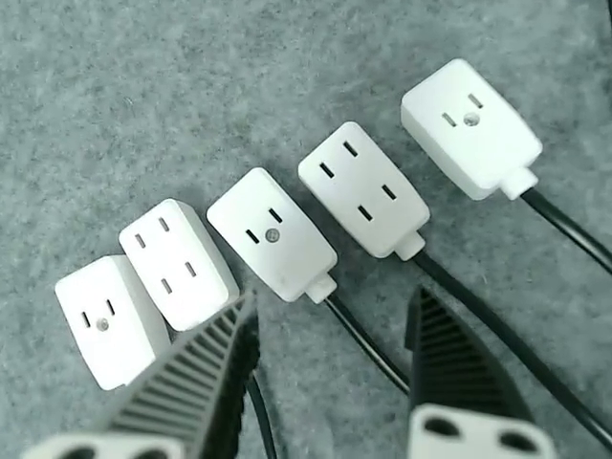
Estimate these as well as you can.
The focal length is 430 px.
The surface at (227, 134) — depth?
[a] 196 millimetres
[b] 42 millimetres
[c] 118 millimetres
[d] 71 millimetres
a

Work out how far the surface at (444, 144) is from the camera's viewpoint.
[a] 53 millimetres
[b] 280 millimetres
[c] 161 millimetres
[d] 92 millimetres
c

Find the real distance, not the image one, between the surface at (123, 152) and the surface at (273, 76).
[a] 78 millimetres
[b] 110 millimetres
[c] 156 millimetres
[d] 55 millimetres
a

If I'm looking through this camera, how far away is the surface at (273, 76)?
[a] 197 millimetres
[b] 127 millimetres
a

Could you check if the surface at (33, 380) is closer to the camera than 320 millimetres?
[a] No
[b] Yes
b

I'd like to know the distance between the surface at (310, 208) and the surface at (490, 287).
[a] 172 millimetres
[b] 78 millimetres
b

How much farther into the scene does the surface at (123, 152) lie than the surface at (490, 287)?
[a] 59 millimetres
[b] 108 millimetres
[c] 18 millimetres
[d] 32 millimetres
d

